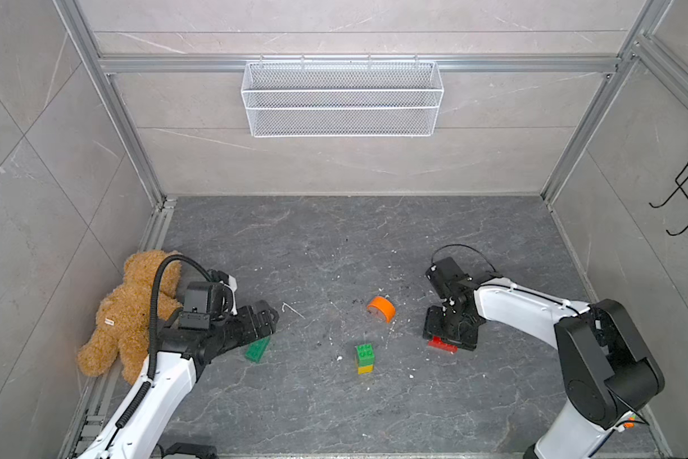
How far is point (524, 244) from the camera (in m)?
1.128
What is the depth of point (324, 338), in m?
0.947
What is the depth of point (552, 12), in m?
0.873
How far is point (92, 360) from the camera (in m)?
0.890
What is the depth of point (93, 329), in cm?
89.4
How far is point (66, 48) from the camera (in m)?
0.860
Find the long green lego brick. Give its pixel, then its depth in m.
(255, 351), 0.907 m
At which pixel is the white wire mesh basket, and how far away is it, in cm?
(276, 106), 95.6 cm
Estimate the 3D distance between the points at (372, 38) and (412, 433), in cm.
83.7
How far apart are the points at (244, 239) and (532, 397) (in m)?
0.791
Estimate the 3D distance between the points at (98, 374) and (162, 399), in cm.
50.4
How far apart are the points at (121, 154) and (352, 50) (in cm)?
65.7
